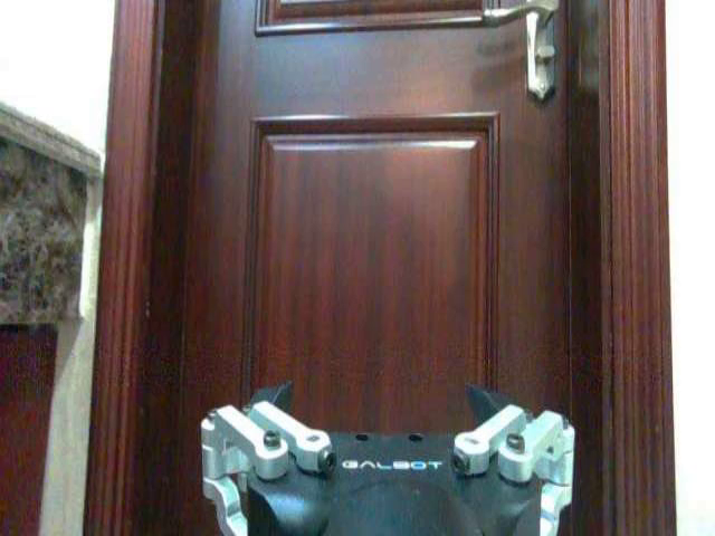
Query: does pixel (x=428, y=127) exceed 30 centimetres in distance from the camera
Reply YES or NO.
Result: YES
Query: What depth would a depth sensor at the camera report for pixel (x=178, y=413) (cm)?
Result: 64.9 centimetres
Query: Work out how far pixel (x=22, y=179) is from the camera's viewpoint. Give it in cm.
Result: 48.1 centimetres
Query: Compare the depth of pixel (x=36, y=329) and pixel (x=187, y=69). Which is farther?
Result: pixel (x=187, y=69)
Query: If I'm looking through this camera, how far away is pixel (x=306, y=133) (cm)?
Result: 67.2 centimetres
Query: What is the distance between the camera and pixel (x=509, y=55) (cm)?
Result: 63.8 centimetres
